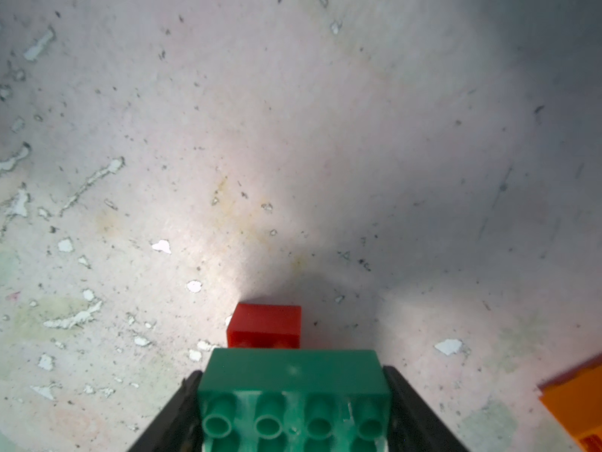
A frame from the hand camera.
Give an estimate of the distance between pixel (184,429) and the red brick seen at (266,325). In centimeters, please.
4.7 centimeters
Give an estimate of the distance between pixel (464,375) and the dark green lego brick seen at (294,391). In centimeters, please.
10.9 centimeters
Give an estimate of the distance between pixel (313,422) and pixel (331,33). In centimeters, please.
12.2 centimeters
Give an estimate of the distance between pixel (388,328) and pixel (258,154). In centimeters, please.
9.9 centimeters
How much greater is the camera distance to pixel (464,375) than to pixel (331,33) (centimeters)?
4.1 centimeters
